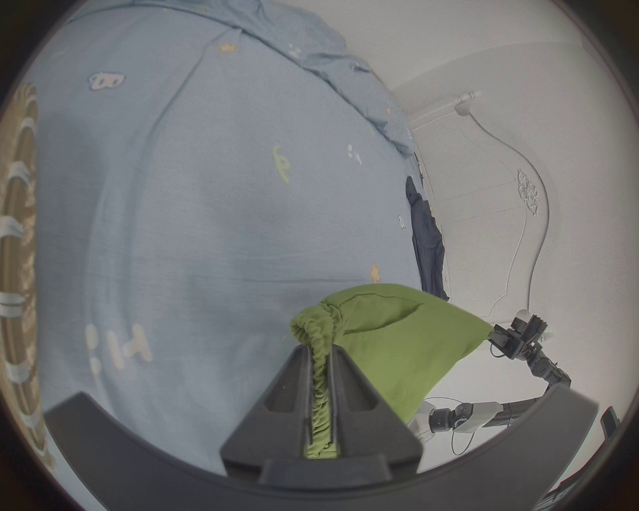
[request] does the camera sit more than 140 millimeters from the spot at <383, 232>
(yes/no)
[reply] yes
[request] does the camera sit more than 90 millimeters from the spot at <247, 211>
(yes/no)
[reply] yes
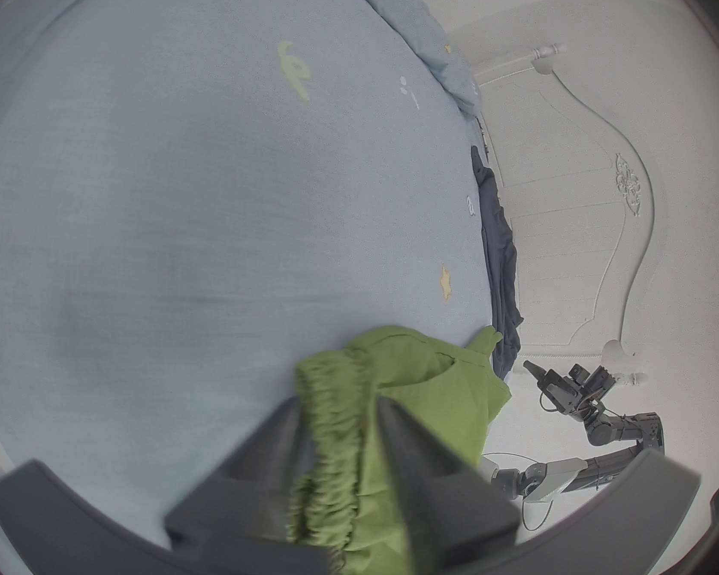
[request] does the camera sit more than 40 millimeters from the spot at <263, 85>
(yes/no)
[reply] yes
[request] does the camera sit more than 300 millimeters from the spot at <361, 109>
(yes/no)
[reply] no
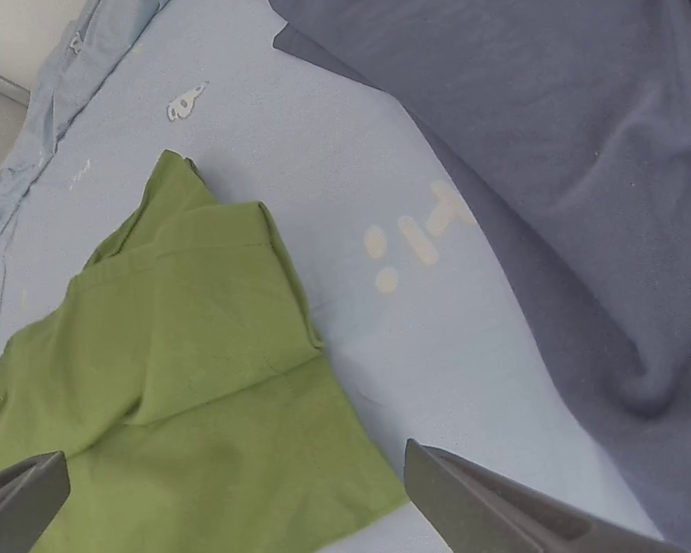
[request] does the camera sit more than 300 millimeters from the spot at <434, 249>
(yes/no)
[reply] no
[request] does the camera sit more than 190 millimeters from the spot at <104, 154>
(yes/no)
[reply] yes
